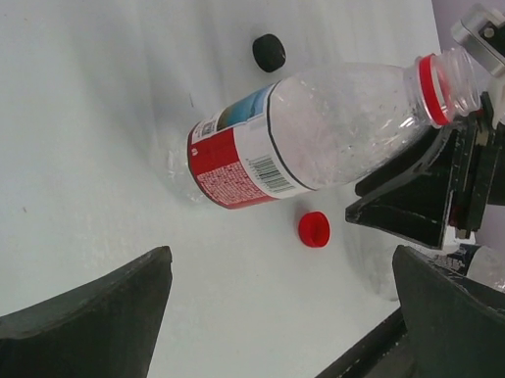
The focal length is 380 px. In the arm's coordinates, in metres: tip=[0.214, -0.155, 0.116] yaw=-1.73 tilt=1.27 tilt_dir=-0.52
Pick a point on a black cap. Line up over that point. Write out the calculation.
Black cap: pixel (268, 49)
Spot straight below the gripper: (140, 267)
Offset right in the image ≈ 0.092 m
Offset up in the image ≈ 0.185 m
Image right, in the arm's axes = (cos(yaw), sin(yaw)) = (cos(-1.73), sin(-1.73)) = (-0.159, -0.987)
Image up, in the arm's axes = (-sin(yaw), cos(yaw)) = (0.987, -0.159)
Move = offset right × image right + offset up × image up = 0.092 × (-0.159, -0.987) + 0.185 × (0.987, -0.159) = (0.168, -0.120) m
Target = tip + move = (0.214, -0.155) + (0.168, -0.120) = (0.382, -0.275) m
Distance to move = √(0.168² + (-0.120)²) = 0.206 m
Already lined up (within 0.02 m)? 0.206 ≥ 0.02, so no
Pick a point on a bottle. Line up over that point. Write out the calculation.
Bottle: pixel (318, 129)
Spot straight below the gripper: (140, 267)
Offset right in the image ≈ 0.029 m
Offset up in the image ≈ 0.062 m
Image right, in the arm's axes = (cos(yaw), sin(yaw)) = (cos(-1.73), sin(-1.73)) = (-0.159, -0.987)
Image up, in the arm's axes = (-sin(yaw), cos(yaw)) = (0.987, -0.159)
Move = offset right × image right + offset up × image up = 0.029 × (-0.159, -0.987) + 0.062 × (0.987, -0.159) = (0.057, -0.038) m
Target = tip + move = (0.214, -0.155) + (0.057, -0.038) = (0.271, -0.193) m
Distance to move = √(0.057² + (-0.038)²) = 0.069 m
Already lined up (within 0.02 m)? 0.069 ≥ 0.02, so no
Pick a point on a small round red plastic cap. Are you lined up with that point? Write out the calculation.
Small round red plastic cap: pixel (314, 227)
Spot straight below the gripper: (140, 267)
Offset right in the image ≈ 0.163 m
Offset up in the image ≈ 0.043 m
Image right, in the arm's axes = (cos(yaw), sin(yaw)) = (cos(-1.73), sin(-1.73)) = (-0.159, -0.987)
Image up, in the arm's axes = (-sin(yaw), cos(yaw)) = (0.987, -0.159)
Move = offset right × image right + offset up × image up = 0.163 × (-0.159, -0.987) + 0.043 × (0.987, -0.159) = (0.017, -0.168) m
Target = tip + move = (0.214, -0.155) + (0.017, -0.168) = (0.231, -0.323) m
Distance to move = √(0.017² + (-0.168)²) = 0.169 m
Lined up (within 0.02 m)? 0.169 ≥ 0.02, so no
